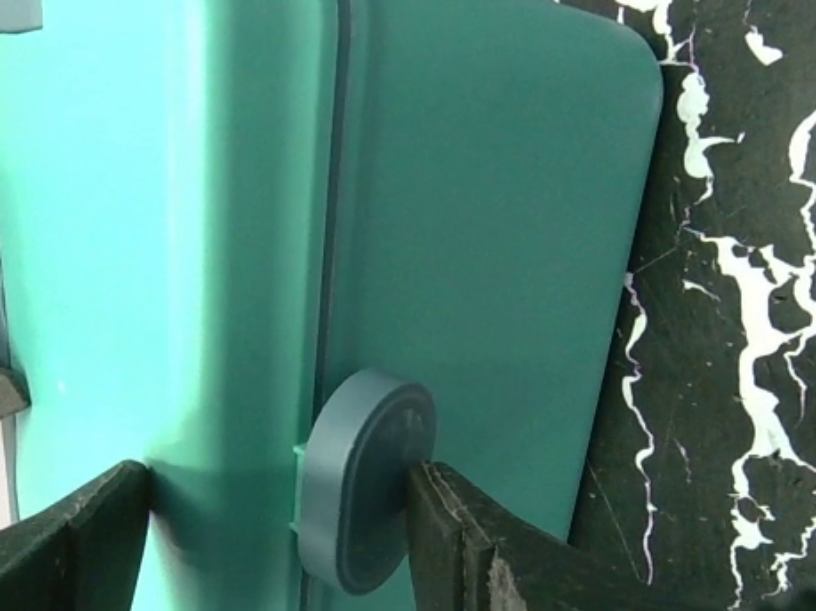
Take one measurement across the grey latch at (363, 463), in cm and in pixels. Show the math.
True size: about 4.2 cm
Endpoints: (332, 585), (387, 375)
Size in the image = sqrt((387 - 332)^2 + (585 - 375)^2) = 217 px
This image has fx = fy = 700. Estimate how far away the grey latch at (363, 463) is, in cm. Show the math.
Depth = focal length * true size / size in the image = 700 * 4.2 / 217 = 13.5 cm
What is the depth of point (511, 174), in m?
0.16
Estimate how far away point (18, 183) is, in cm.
18.1
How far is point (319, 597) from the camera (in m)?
0.16
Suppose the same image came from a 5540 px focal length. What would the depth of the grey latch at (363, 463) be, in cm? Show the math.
Depth = focal length * true size / size in the image = 5540 * 4.2 / 217 = 107.2 cm
